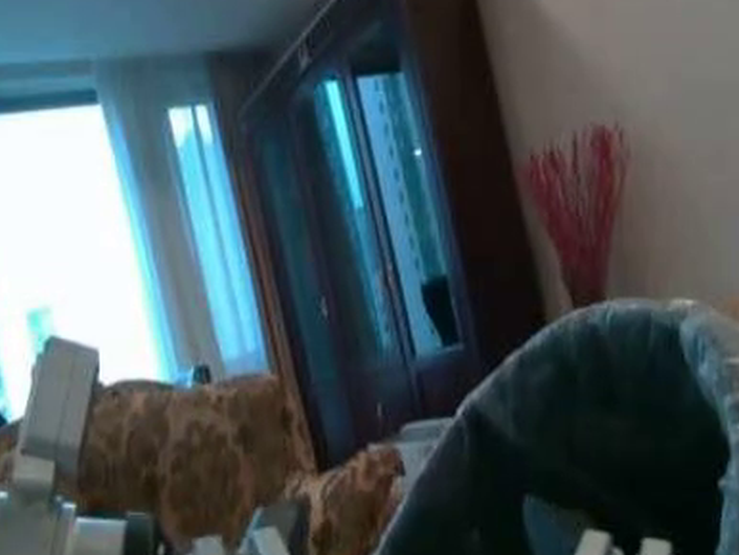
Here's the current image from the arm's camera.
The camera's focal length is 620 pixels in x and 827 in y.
Of the two, point (x=559, y=161) and point (x=257, y=265), the one nearest the camera is point (x=559, y=161).
The picture puts point (x=238, y=358) at a depth of 4.05 metres.
The direct distance between point (x=167, y=150) and point (x=391, y=117) works out to 1.84 metres.
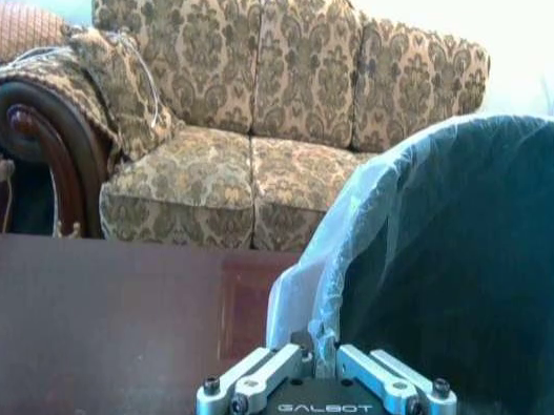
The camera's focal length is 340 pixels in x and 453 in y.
Of the two, point (x=207, y=81) and the trash bin at pixel (x=460, y=265), the one nearest the camera is the trash bin at pixel (x=460, y=265).
The picture puts point (x=6, y=195) at a depth of 1.28 metres.
The direct distance between the trash bin at pixel (x=460, y=265) and point (x=149, y=316) works out to 0.55 metres.
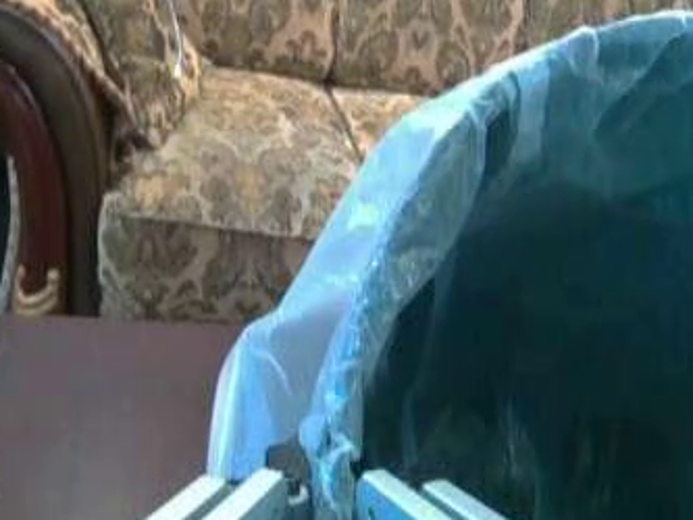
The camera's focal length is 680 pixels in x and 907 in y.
Of the two, point (x=150, y=75) and point (x=356, y=500), the one nearest the camera is point (x=356, y=500).
The picture puts point (x=560, y=275) at a depth of 0.29 metres.
The direct distance between point (x=356, y=500) and point (x=560, y=275) works out to 0.15 metres.
